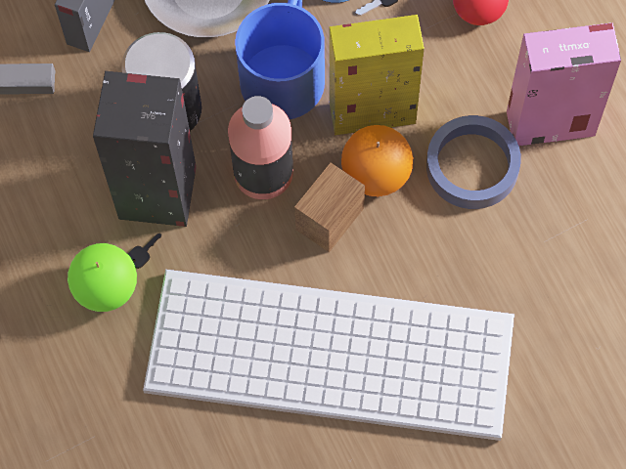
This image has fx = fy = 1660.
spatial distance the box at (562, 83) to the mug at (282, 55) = 0.33 m
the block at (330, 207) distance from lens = 1.67 m
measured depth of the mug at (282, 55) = 1.80 m
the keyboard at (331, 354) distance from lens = 1.66 m
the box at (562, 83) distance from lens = 1.63 m
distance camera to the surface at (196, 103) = 1.73 m
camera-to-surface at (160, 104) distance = 1.55 m
